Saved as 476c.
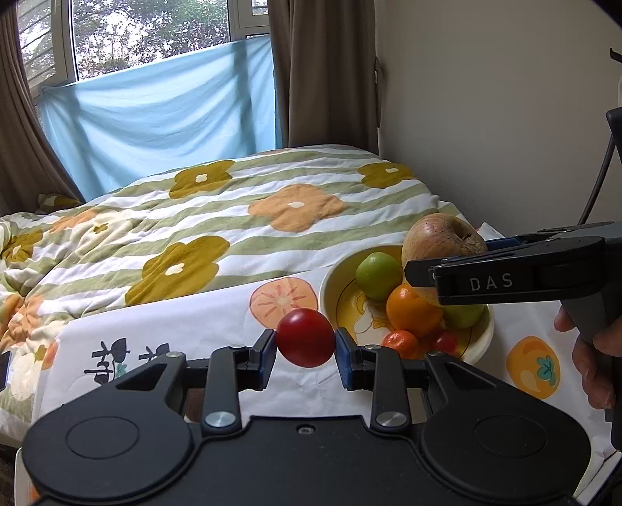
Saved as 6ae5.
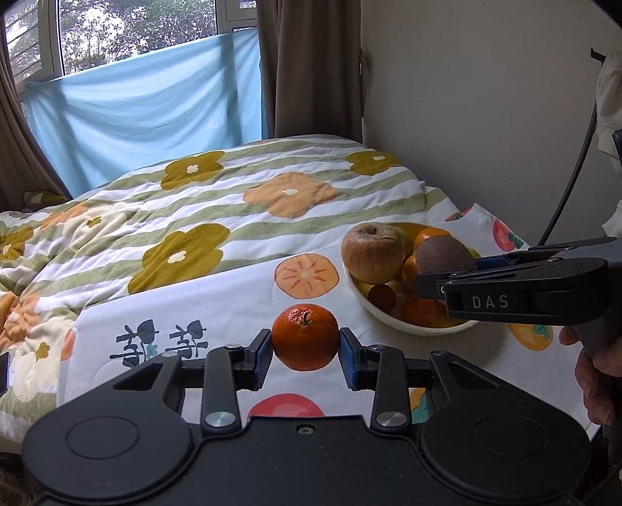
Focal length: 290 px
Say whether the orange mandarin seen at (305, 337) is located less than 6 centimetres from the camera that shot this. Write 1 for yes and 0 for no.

0

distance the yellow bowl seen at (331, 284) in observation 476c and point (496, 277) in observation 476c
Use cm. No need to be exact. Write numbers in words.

Twenty-three centimetres.

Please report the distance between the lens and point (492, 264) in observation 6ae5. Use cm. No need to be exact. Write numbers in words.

Nineteen centimetres.

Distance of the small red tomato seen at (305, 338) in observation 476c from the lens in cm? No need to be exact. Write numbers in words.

Thirteen centimetres.

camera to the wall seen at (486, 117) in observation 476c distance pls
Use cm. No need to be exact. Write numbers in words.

Seventy-two centimetres.

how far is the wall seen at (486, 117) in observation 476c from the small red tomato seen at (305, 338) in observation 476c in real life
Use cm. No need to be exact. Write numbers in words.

Ninety-nine centimetres.

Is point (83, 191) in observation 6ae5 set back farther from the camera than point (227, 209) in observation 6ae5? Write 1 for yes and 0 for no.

1

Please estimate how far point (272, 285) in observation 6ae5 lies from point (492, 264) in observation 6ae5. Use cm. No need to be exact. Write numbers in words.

Twenty-six centimetres.

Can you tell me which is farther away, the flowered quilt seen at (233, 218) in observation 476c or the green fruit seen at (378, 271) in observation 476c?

The flowered quilt.

